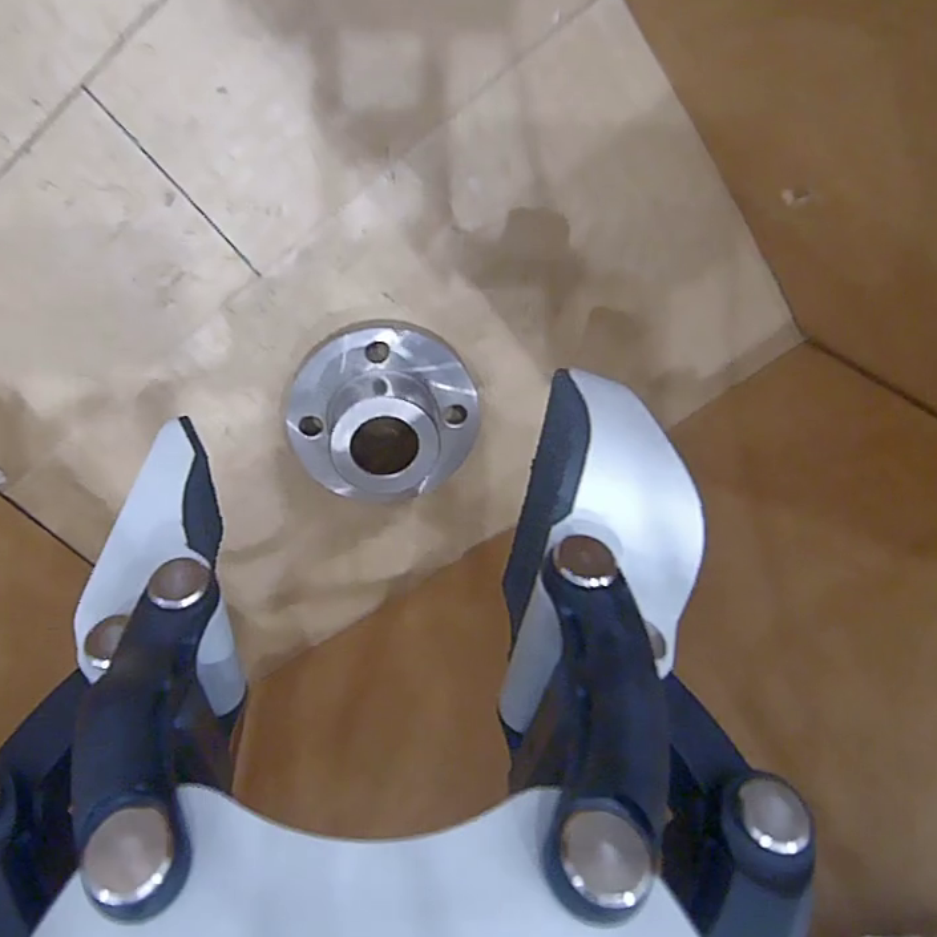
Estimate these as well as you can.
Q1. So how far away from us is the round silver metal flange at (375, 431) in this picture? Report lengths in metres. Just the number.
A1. 0.193

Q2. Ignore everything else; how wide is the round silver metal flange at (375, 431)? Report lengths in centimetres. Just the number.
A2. 5.8

